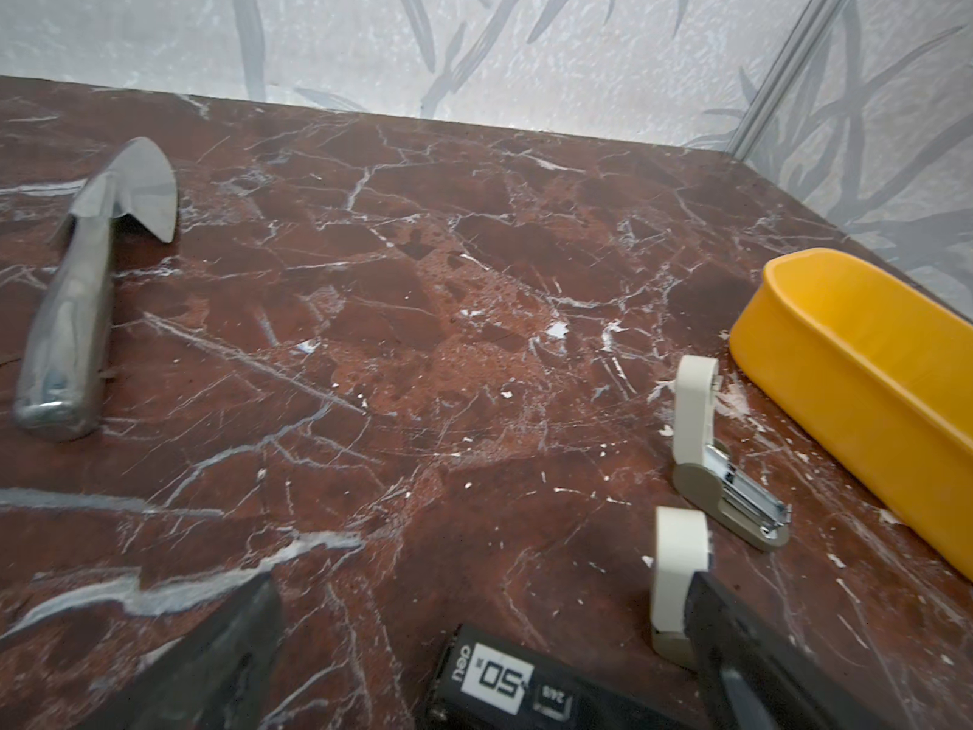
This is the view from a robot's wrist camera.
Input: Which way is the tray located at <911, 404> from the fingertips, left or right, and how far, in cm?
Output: right 24.2cm
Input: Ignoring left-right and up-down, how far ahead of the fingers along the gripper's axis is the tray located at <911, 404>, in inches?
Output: 5.1in
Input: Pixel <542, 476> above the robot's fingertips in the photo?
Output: yes
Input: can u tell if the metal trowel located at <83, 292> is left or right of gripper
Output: left
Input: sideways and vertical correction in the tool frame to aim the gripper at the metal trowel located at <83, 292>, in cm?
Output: left 19.1cm, then up 2.7cm
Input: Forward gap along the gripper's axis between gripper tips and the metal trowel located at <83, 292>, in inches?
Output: 5.2in
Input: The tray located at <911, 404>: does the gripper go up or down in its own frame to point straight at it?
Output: down
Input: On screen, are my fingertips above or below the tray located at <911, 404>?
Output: below
